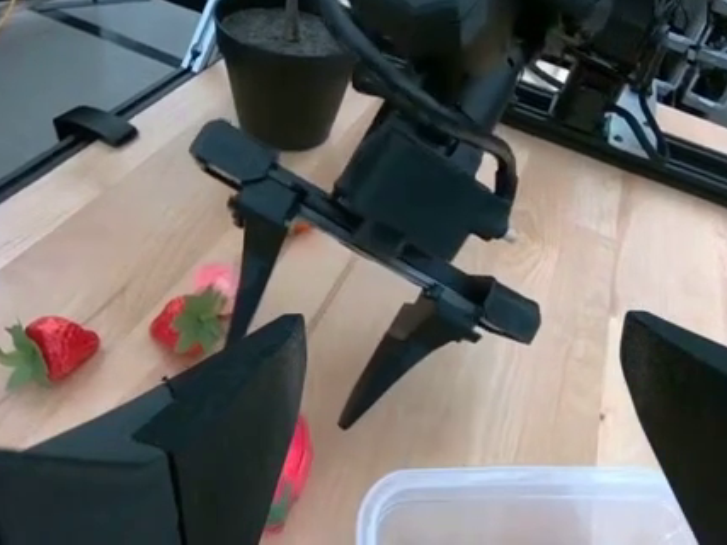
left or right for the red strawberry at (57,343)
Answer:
Left
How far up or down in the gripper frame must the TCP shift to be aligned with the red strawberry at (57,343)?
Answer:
Down 89 mm
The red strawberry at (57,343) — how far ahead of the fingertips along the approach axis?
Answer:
Around 144 mm
